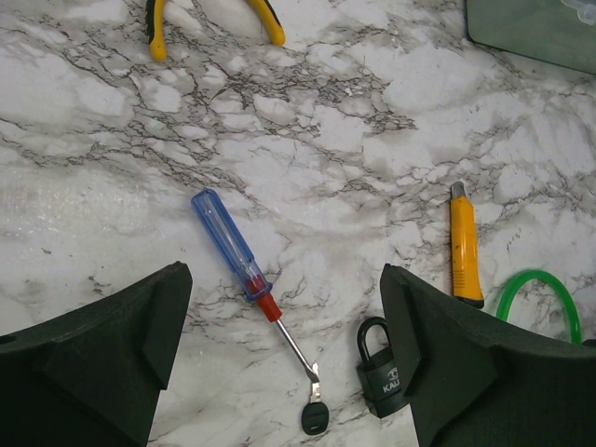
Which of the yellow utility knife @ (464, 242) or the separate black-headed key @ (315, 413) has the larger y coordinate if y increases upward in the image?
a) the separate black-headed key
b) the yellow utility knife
b)
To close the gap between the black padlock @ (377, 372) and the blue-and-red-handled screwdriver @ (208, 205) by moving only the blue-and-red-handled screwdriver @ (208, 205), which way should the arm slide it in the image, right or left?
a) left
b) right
b)
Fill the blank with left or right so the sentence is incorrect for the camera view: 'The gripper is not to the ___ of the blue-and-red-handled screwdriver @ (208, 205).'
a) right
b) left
a)
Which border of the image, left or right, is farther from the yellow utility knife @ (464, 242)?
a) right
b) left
b)
